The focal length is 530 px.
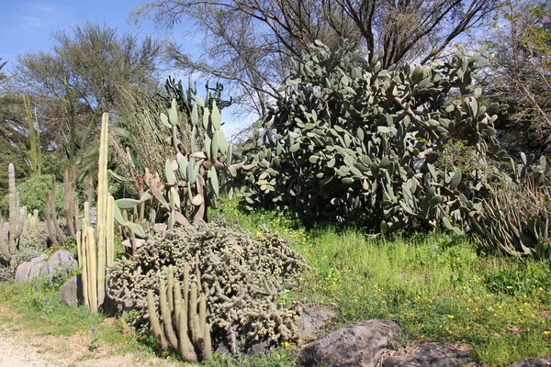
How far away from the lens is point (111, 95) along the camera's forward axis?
22203mm

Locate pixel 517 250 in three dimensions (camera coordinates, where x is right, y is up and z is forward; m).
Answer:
(2.78, -0.76, 6.14)

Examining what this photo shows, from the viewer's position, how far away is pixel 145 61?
2284 cm

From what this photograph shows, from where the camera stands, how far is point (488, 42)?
840 centimetres

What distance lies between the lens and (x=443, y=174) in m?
7.25

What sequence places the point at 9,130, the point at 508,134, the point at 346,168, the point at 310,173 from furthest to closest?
the point at 9,130, the point at 508,134, the point at 310,173, the point at 346,168

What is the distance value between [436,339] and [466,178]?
3.51 m

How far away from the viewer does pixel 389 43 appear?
13.4 meters

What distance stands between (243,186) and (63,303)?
154 inches

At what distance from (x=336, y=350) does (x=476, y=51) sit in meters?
5.59

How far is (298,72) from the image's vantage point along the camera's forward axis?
30.5ft

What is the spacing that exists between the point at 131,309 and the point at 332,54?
5.24 metres

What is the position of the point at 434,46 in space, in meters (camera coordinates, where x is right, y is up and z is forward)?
(3.93, 3.39, 13.19)

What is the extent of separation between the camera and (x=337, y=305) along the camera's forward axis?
208 inches

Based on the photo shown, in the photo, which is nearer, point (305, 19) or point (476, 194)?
point (476, 194)

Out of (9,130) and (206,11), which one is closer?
(206,11)

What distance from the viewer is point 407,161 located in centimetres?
736

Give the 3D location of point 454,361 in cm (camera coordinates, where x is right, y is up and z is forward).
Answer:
(137, -136, 410)

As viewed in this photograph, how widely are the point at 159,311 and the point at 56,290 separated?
2.60 metres

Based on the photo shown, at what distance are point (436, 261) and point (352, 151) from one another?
2.08 metres

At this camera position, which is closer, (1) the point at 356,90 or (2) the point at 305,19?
(1) the point at 356,90

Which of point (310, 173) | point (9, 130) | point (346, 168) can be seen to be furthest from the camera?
point (9, 130)

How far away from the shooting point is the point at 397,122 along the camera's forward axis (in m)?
8.13
